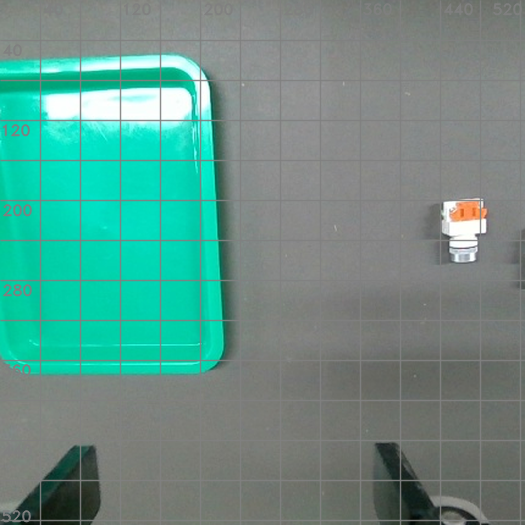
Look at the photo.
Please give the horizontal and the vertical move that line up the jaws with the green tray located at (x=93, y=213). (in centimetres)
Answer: left by 18.3, up by 12.3
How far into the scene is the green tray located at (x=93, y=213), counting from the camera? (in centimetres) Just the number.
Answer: 52.2
